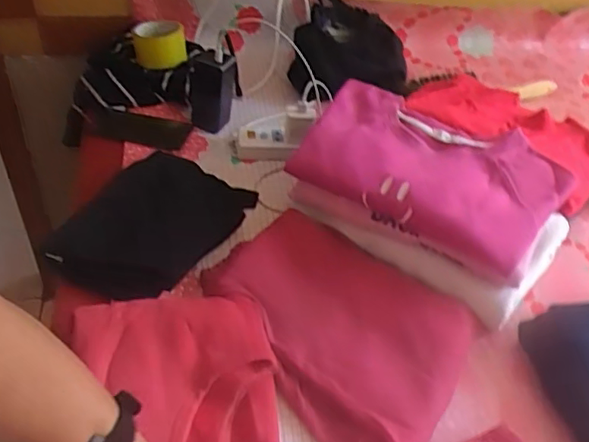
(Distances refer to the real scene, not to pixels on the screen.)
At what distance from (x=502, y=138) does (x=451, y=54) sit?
1.717ft

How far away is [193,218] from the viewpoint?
879mm

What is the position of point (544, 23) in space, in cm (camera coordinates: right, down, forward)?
(54.3, -43.0, 131.2)

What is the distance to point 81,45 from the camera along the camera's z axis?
47.68 inches

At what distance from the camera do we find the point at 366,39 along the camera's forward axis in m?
1.146

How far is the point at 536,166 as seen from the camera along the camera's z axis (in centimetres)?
81.2

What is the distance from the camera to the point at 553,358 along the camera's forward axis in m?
0.748

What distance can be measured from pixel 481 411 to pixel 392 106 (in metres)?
0.434

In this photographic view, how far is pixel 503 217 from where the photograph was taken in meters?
0.729

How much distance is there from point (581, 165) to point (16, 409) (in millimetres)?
863

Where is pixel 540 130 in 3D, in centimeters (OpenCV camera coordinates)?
(40.3, -14.9, 99.2)

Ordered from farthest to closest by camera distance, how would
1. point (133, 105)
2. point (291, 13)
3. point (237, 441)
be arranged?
1. point (291, 13)
2. point (133, 105)
3. point (237, 441)

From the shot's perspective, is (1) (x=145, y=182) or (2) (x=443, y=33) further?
(2) (x=443, y=33)

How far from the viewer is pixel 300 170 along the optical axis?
798 millimetres

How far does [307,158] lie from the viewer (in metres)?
0.780

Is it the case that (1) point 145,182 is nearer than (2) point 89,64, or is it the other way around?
(1) point 145,182

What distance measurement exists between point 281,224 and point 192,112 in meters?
0.341

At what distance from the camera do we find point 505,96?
103.5 cm

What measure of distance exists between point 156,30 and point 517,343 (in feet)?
2.499

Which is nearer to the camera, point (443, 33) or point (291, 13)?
point (291, 13)

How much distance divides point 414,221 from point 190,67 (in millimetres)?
486

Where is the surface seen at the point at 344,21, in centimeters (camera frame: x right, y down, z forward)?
(9.5, -37.3, 113.1)

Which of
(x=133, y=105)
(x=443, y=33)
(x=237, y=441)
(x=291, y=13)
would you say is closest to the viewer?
(x=237, y=441)
